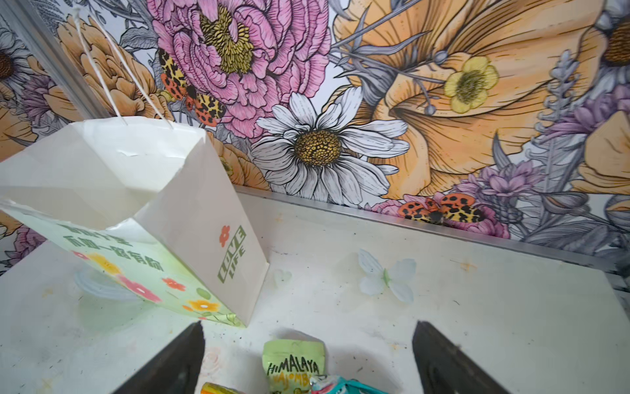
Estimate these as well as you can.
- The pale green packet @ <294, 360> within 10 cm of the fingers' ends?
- no
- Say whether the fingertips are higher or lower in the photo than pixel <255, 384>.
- higher
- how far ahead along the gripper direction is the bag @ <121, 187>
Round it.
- 26 cm
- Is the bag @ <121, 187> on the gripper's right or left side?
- left
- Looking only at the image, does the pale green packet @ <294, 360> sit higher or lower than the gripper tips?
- lower
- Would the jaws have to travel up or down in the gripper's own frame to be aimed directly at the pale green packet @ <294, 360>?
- down
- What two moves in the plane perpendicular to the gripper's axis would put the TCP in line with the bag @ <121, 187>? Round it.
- left: 29 cm, down: 4 cm
